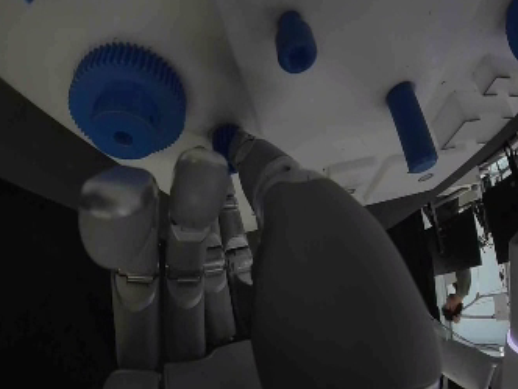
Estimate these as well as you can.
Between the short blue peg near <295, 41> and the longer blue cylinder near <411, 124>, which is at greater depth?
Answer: longer blue cylinder
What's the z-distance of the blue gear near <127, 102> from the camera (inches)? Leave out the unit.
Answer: 2.8
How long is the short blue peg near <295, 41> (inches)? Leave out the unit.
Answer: 0.7
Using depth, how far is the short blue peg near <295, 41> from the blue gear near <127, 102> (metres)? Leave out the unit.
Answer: 0.071
